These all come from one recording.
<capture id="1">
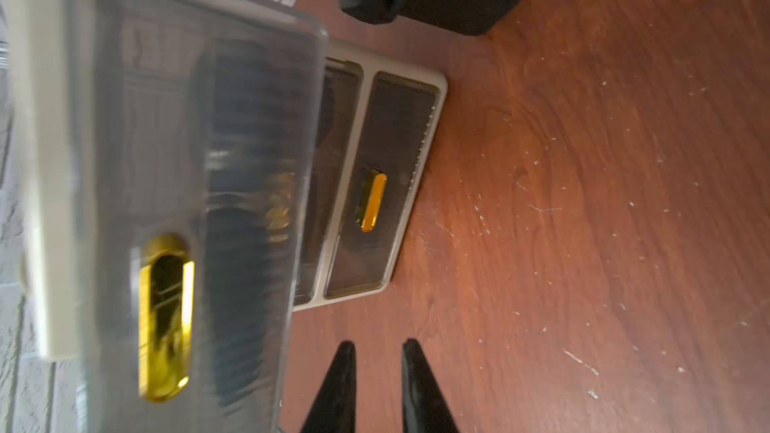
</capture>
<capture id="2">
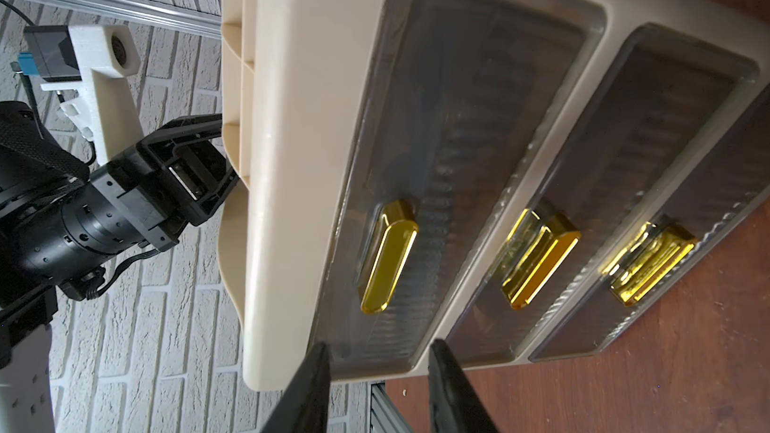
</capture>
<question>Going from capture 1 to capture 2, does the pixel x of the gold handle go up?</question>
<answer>Yes</answer>
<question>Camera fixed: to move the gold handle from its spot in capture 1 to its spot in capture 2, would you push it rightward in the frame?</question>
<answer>Yes</answer>
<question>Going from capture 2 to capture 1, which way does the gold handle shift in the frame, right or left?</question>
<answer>Left</answer>
